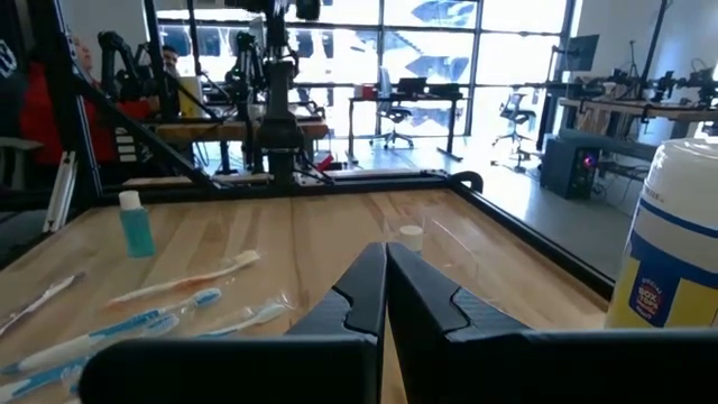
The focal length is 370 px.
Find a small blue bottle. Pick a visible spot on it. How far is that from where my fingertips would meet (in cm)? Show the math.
Where the fingertips would meet: pixel (392, 260), depth ≈ 10.9 cm
Small blue bottle: pixel (132, 213), depth ≈ 47.6 cm
Forward = object depth - fingertip depth = 47.6 - 10.9 = 36.7 cm
Right of the fingertips ≈ -30.6 cm
Down from the fingertips ≈ 0.2 cm
Distance = √(forward² + right² + down²) = √(36.7² + (-30.6)² + 0.2²) = 47.8 cm
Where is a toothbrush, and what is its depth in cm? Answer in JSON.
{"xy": [68, 349], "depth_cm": 32.2}
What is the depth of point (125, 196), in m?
0.472
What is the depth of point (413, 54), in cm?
453.9
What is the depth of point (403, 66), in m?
4.545
